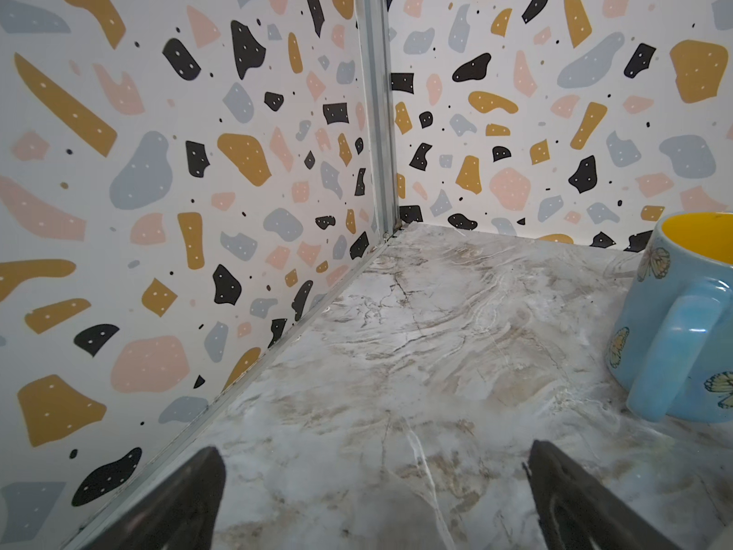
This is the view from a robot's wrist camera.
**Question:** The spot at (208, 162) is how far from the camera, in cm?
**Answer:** 30.2 centimetres or so.

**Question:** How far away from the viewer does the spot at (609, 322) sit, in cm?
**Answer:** I'd say 29.2 centimetres.

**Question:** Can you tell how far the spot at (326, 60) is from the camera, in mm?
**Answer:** I'd say 406 millimetres.

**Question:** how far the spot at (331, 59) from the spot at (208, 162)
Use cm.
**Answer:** They're about 22.1 centimetres apart.

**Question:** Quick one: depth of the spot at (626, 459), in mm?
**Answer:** 191 millimetres from the camera.

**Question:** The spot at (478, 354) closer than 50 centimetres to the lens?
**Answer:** Yes

